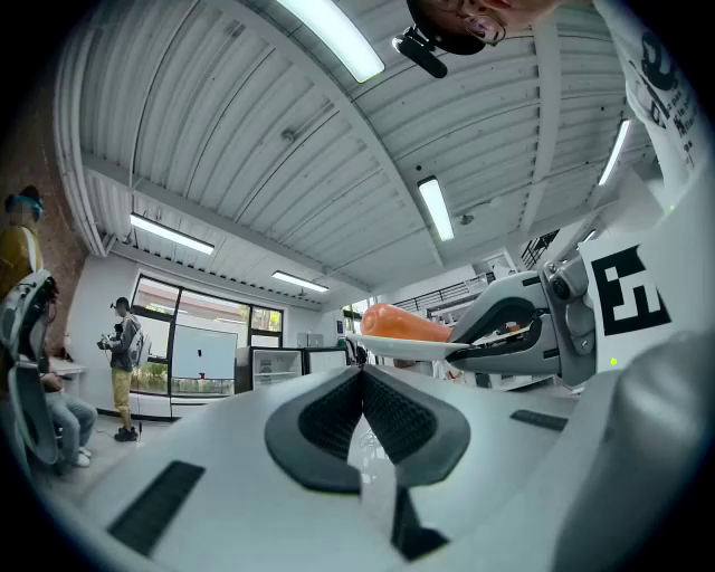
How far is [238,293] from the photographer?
11.119ft

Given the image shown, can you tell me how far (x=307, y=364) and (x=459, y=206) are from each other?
2.721 m

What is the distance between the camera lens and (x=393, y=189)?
1.822 meters

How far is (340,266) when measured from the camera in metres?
3.325

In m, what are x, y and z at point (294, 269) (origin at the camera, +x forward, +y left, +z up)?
(3.250, 1.285, 0.303)

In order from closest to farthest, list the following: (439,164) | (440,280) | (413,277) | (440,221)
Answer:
(439,164) → (440,221) → (413,277) → (440,280)

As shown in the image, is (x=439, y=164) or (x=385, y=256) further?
(x=385, y=256)

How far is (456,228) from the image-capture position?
2547 millimetres

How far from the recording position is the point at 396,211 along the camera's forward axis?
2165mm

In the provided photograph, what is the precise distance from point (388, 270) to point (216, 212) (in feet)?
10.875

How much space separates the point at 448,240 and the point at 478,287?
110.0 cm

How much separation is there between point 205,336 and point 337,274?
283.1 cm

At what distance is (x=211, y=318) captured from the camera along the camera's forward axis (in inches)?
114.50

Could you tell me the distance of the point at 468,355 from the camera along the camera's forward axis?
0.423 ft

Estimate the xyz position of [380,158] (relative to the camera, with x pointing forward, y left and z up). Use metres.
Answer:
(1.274, -0.194, 1.121)

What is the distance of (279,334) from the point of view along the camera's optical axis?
4.219 metres

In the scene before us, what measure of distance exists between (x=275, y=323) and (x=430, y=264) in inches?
165.81

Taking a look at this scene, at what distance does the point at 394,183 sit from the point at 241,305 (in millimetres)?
4086

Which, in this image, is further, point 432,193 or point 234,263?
point 234,263

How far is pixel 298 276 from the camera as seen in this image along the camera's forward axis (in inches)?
138.40

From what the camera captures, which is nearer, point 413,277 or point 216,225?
point 216,225

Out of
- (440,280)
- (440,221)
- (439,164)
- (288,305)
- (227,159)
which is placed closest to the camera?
(227,159)

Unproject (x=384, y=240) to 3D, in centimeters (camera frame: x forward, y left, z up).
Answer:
(274.0, -44.2, 73.9)
